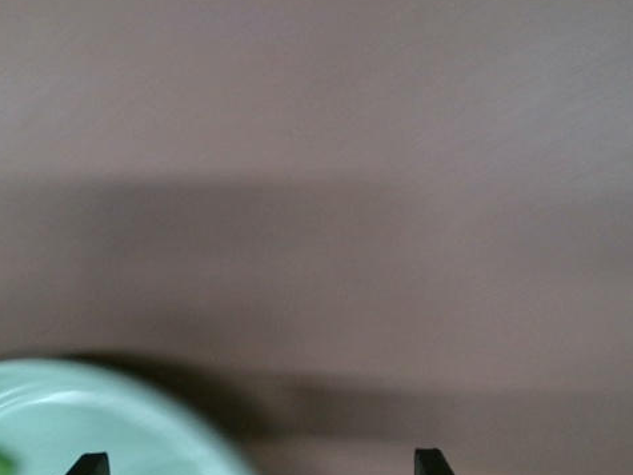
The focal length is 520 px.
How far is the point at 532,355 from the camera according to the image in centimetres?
20.3

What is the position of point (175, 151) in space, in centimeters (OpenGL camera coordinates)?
(-5.6, 3.4, -20.4)

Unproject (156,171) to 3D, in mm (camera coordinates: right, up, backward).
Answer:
(-64, 26, -206)

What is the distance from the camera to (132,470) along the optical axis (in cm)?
22.0

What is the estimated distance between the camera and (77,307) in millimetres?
217

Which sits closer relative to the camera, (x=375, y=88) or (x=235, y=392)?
(x=375, y=88)

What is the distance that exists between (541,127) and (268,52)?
103 millimetres

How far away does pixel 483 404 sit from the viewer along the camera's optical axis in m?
0.207

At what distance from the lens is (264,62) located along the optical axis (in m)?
0.197

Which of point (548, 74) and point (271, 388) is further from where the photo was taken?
point (271, 388)

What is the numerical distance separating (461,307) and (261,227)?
0.085 m

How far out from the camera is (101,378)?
0.707 feet

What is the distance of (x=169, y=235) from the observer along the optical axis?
0.685ft

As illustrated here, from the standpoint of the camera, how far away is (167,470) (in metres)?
0.218

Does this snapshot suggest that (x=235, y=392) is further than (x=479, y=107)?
Yes

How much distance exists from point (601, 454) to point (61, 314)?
233mm

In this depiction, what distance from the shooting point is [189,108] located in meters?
0.201

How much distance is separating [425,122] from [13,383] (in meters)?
0.202

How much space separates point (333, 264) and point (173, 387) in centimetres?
8.8

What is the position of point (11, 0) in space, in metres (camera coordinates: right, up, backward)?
(-0.119, 0.092, -0.201)

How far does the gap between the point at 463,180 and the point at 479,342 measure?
0.064 m
